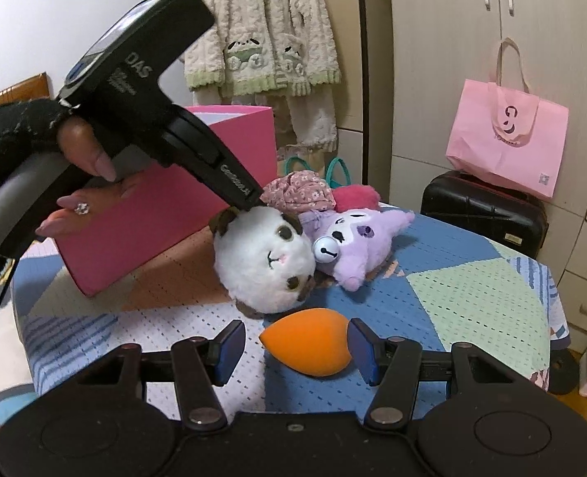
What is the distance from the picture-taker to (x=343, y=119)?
1.22 m

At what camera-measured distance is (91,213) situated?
0.16 meters

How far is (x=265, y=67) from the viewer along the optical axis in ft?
2.97

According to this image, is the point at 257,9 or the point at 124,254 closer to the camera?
the point at 124,254

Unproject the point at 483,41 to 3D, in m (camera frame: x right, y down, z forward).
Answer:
(0.535, -0.575, 0.616)

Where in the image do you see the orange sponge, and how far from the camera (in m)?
[306,342], 0.162 m

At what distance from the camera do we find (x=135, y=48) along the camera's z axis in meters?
0.11

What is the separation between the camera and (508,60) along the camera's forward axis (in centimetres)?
59.2

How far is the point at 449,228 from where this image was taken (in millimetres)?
310

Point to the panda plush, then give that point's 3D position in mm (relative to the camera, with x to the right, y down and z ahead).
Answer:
[265,266], at (-17, 17, 186)

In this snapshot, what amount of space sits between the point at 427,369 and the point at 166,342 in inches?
7.11

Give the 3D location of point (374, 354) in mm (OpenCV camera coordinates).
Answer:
(27, 38, 95)

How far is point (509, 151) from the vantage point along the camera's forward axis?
0.62 m

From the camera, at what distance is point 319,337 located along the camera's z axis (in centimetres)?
16.3

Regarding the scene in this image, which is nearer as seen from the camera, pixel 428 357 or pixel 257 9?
pixel 428 357

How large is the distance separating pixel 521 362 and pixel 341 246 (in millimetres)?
163

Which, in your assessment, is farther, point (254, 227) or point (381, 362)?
point (254, 227)

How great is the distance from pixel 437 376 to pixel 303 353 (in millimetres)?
93

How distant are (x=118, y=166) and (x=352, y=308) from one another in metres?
0.19
